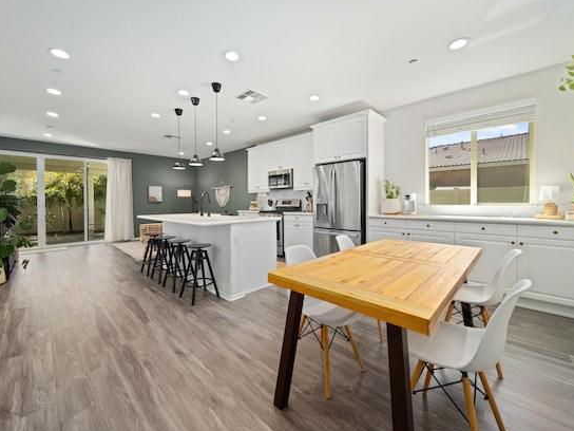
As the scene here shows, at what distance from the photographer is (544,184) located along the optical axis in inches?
122

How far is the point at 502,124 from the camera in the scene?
3359 mm

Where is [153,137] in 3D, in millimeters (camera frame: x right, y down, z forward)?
(-3149, -1830, 6014)

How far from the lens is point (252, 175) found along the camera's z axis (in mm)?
6575

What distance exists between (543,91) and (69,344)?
556 cm

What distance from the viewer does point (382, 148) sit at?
4.36 m

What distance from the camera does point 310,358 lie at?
1.97 m

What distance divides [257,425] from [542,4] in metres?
3.62

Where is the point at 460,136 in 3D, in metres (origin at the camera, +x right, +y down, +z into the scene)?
(2.50, -1.14, 3.73)

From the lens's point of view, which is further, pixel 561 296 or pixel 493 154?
pixel 493 154

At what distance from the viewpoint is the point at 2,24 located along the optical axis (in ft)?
7.10

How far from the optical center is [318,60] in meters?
2.80

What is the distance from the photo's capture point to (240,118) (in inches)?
187

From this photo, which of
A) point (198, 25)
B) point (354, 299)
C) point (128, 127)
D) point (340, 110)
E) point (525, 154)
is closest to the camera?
point (354, 299)

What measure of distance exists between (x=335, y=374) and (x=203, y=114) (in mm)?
4322

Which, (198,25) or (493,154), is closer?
(198,25)

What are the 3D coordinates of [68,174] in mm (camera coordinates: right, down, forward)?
(-5749, -1070, 6689)

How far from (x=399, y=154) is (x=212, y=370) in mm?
3988

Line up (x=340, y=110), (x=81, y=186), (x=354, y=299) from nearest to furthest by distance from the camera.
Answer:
(x=354, y=299)
(x=340, y=110)
(x=81, y=186)

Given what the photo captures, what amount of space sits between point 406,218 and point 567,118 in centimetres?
200

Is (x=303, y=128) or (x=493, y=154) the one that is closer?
(x=493, y=154)

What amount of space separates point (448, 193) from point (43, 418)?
4.70 metres

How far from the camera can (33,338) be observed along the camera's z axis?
2.24m
